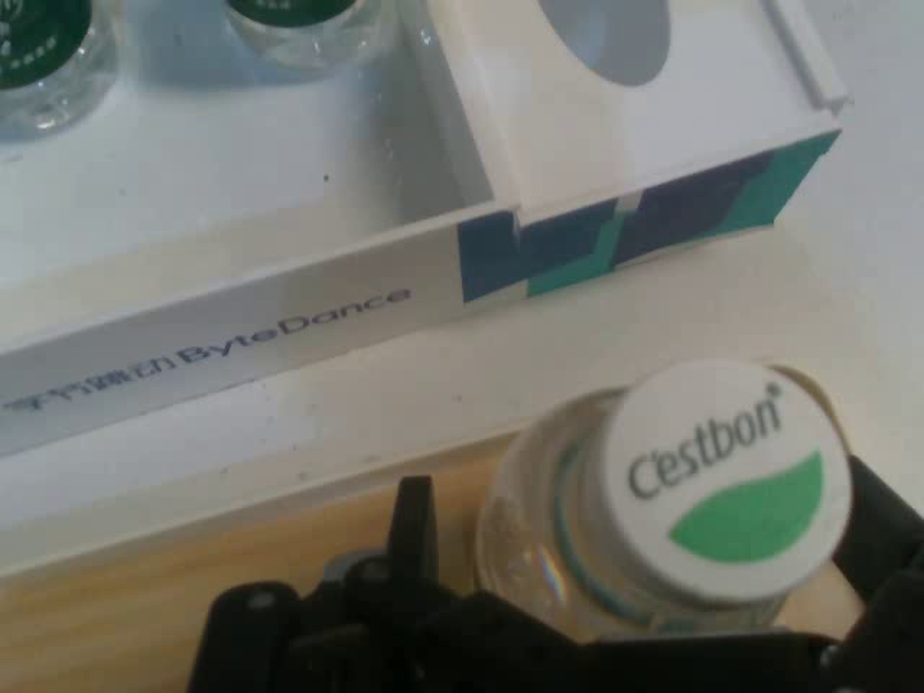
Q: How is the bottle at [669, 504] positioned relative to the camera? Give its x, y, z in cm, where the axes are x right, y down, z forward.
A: 2.8, 2.2, 12.1
